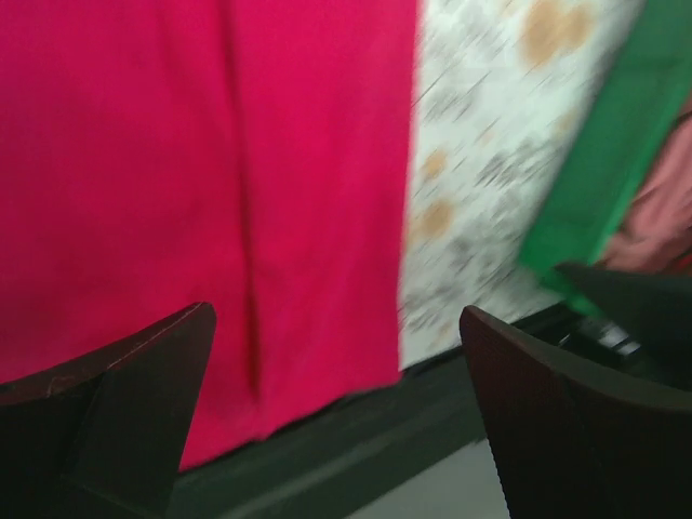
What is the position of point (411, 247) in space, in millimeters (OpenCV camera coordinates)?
(48, -11, 274)

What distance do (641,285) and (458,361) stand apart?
0.548 feet

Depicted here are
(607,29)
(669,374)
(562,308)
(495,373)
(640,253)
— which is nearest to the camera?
(495,373)

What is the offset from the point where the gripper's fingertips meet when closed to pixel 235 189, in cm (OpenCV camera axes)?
(-4.5, -5.1, 4.2)

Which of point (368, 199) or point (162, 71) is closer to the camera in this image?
point (162, 71)

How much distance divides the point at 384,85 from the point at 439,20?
48mm

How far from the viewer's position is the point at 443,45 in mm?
229

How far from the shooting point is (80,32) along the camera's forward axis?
5.60 inches

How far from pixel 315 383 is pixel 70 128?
7.24 inches

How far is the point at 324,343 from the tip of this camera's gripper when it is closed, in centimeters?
11.1

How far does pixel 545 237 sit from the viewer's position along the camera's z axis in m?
0.331

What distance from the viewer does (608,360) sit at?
40.1cm

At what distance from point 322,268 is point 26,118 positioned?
0.474ft

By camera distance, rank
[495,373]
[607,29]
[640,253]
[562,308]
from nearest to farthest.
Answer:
1. [495,373]
2. [607,29]
3. [640,253]
4. [562,308]

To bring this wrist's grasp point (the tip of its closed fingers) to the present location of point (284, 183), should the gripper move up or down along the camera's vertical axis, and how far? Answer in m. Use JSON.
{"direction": "up", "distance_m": 0.056}

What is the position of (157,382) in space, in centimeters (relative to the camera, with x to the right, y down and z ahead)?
(-4.5, 3.0, 10.5)

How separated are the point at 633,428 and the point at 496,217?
26.8 centimetres

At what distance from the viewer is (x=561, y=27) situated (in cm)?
27.5

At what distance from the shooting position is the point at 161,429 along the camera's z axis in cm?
10.8

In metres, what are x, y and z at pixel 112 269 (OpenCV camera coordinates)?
(-0.094, 0.003, 0.176)

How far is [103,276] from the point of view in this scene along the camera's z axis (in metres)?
0.175

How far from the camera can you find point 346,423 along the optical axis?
0.306 meters

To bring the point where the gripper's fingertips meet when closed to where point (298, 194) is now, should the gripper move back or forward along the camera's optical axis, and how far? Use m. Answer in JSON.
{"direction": "forward", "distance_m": 0.060}

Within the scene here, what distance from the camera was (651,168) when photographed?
287 millimetres

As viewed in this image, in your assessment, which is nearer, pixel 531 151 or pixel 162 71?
pixel 162 71

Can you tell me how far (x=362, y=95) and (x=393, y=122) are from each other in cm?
2.5

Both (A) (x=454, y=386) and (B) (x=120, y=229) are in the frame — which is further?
(A) (x=454, y=386)
